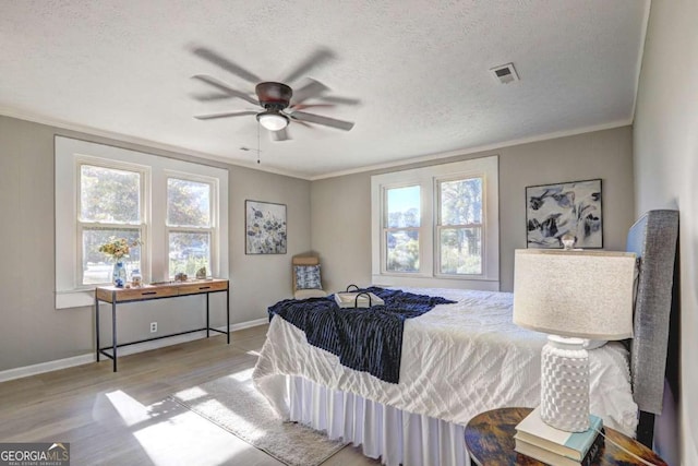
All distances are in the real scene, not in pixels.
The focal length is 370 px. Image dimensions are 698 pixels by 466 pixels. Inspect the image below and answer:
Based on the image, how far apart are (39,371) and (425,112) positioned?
14.9 feet

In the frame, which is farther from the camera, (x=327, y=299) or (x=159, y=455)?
(x=327, y=299)

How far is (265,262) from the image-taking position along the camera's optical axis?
5793 millimetres

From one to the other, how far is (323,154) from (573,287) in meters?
4.32

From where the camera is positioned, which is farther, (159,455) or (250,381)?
(250,381)

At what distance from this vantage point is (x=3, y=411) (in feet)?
9.05

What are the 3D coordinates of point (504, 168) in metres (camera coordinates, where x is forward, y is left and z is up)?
(4.56, -1.94, 0.80)

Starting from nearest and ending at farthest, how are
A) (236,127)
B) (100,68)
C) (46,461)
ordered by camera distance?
(46,461) → (100,68) → (236,127)

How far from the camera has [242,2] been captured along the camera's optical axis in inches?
75.2

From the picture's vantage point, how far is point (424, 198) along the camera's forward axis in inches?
207

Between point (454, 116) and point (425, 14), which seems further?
point (454, 116)

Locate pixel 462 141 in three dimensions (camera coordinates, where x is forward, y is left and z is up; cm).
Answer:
(446, -139, 112)

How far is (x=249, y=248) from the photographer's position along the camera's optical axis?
5.57 metres

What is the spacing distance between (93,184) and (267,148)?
79.0 inches

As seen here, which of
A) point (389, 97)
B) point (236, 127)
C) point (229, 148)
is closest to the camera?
point (389, 97)

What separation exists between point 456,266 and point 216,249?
132 inches

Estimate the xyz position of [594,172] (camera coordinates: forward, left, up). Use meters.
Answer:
(3.97, -2.67, 0.65)

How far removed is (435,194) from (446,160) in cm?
49

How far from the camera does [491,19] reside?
81.0 inches

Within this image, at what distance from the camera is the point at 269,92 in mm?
2715

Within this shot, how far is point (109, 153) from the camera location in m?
4.12

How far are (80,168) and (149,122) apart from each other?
1013 millimetres

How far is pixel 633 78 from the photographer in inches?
111
